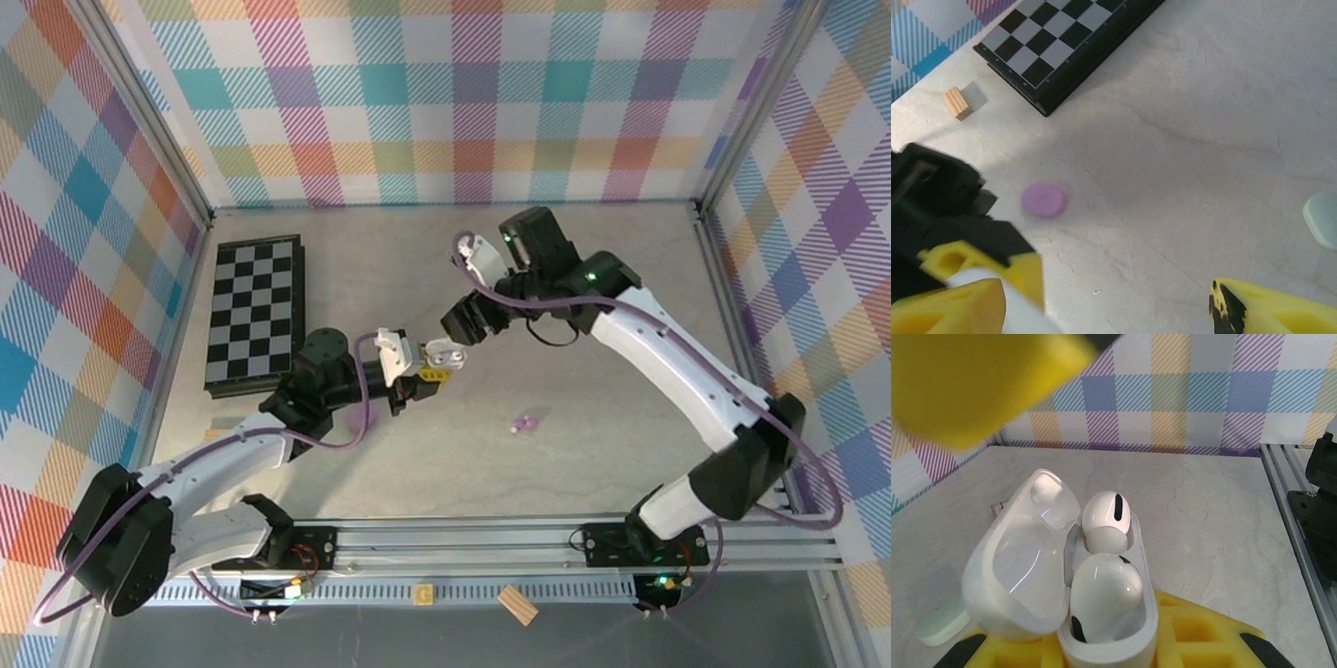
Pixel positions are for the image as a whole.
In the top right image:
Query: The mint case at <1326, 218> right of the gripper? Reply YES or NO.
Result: YES.
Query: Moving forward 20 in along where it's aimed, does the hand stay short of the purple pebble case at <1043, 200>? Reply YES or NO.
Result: NO.
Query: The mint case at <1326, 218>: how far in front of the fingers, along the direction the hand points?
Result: 7.1 in.
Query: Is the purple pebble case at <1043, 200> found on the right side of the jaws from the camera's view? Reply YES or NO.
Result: NO.
